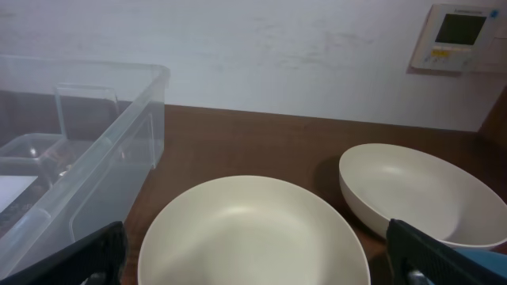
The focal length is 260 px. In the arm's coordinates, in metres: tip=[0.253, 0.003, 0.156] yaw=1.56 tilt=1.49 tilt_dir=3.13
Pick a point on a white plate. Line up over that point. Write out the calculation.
White plate: at (247, 230)
Where the gripper would land: below the picture
Gap right in the picture ~ 0.007 m
Gap up in the picture ~ 0.152 m
Picture right, in the arm's axes = (cos(yaw), sin(yaw)) = (cos(1.56), sin(1.56)) = (0.011, 1.000)
Picture up, in the arm's axes = (-sin(yaw), cos(yaw)) = (-1.000, 0.011)
Move = gap right * picture right + gap up * picture up = 0.007 * (0.011, 1.000) + 0.152 * (-1.000, 0.011) = (-0.152, 0.009) m
New position = tip + move = (0.253, 0.003) + (-0.152, 0.009) = (0.101, 0.012) m
Length of the move = sqrt((-0.152)**2 + 0.009**2) = 0.152 m
Lined up before moving (within 0.02 m)? 0.152 >= 0.02, so no
